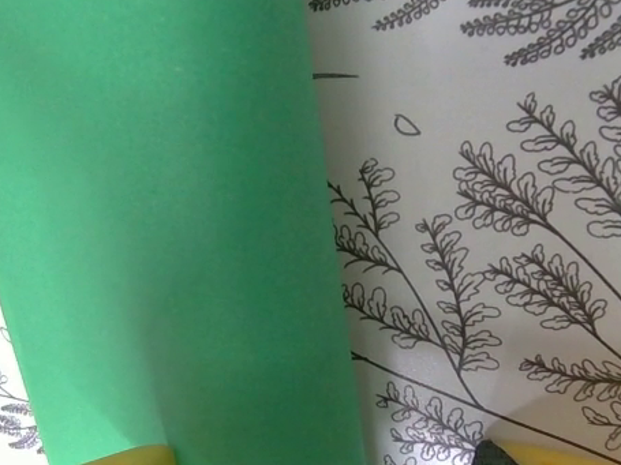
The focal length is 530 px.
Distance from the point at 246,278 to the point at 11,132, in mm?

approx 54 mm

How far off is the point at 11,132 from whoever took this picture, in mm?

Around 97 mm.

Camera distance of the point at 317,3, in mm?

The point at 317,3 sits about 80 mm away.

How far does the camera sit from the point at 543,25, in mm?

I'd estimate 70 mm.

How far away from the viewer does the point at 246,278 sit, in mm?

That's 76 mm.

Could you estimate how far the point at 107,167 is from the camera, in mm?

Roughly 86 mm from the viewpoint.

Guess how far the point at 479,326 is from the lens. Report lengths in mm.

The camera is 83 mm from the point at 479,326.

